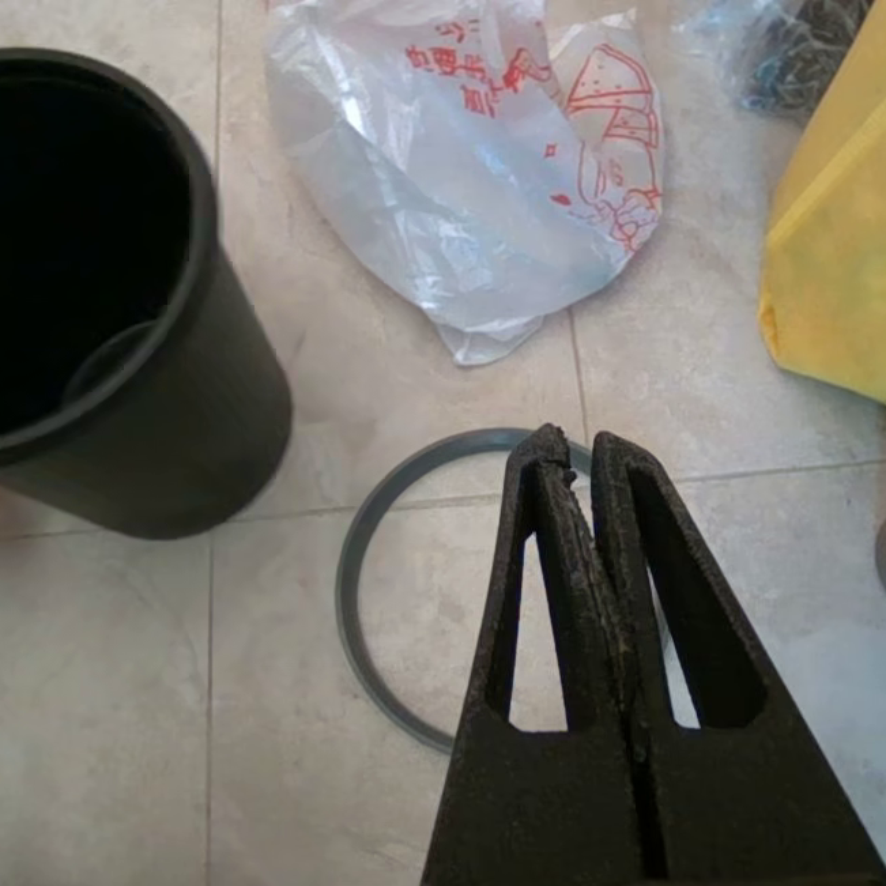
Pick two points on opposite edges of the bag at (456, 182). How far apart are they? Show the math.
Actual span ~ 27.3 cm
Endpoints: (305, 182), (660, 182)
Apparent span = 660 - 305 = 355 px
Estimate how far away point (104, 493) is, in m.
0.498
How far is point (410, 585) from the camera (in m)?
0.650
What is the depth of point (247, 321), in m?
0.514
